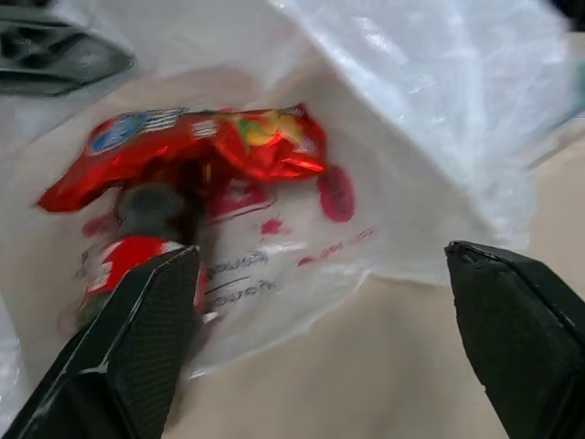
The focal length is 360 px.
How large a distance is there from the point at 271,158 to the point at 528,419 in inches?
5.86

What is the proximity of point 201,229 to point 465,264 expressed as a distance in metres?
0.142

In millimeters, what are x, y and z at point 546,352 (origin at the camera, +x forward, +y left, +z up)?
(61, -44, -23)

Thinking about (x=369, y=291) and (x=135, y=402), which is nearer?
(x=135, y=402)

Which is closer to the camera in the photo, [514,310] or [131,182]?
[514,310]

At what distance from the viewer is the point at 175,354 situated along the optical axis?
79mm

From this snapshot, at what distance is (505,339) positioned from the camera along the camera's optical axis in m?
0.072

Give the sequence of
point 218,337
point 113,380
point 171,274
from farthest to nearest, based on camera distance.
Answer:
point 218,337, point 171,274, point 113,380

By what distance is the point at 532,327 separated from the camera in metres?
0.064

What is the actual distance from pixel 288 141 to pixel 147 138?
7.0 centimetres

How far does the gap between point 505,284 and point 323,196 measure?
0.467 ft

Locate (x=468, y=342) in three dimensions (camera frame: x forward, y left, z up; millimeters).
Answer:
(86, -43, -30)

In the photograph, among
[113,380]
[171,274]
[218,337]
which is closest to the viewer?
[113,380]

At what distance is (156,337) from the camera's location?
2.80 inches

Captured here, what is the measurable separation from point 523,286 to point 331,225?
0.137 metres

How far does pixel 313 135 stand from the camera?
7.84 inches

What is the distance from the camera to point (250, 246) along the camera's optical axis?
0.641ft

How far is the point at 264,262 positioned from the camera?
0.627ft

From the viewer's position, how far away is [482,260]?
82 mm

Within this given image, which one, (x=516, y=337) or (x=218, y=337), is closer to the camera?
(x=516, y=337)

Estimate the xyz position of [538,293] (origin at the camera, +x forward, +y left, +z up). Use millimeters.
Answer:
(65, -46, -14)

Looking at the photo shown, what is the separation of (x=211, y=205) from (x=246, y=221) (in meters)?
0.022

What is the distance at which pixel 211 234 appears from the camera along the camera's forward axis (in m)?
0.196
